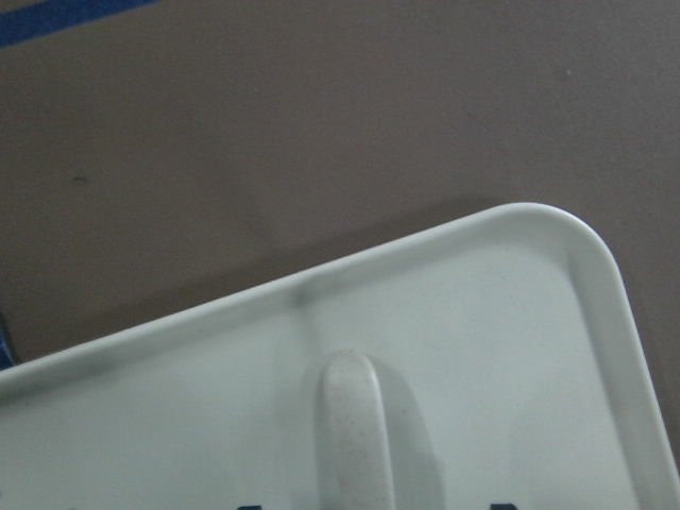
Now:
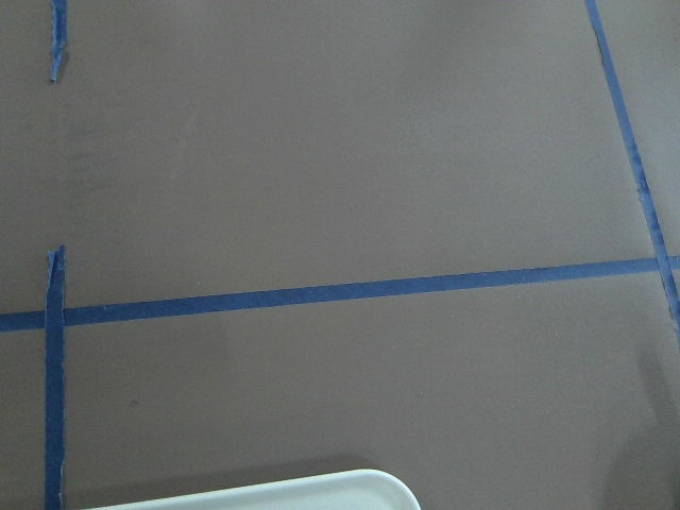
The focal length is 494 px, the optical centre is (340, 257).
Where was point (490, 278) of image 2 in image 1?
out of view
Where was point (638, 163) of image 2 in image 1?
out of view
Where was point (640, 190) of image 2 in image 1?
out of view
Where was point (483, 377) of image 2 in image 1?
[667, 28]
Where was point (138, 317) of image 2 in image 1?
[39, 33]
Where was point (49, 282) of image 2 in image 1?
out of view
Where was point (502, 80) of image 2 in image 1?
out of view
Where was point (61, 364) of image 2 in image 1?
out of view
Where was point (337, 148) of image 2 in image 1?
out of view
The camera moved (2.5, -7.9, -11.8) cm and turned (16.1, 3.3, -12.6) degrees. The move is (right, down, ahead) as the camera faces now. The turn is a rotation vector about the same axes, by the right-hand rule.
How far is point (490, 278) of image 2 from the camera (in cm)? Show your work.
In image 1: out of view, so can't triangulate
Estimated depth ≈ 32.9 cm
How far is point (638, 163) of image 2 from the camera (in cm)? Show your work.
In image 1: out of view, so can't triangulate
Estimated depth ≈ 37.4 cm
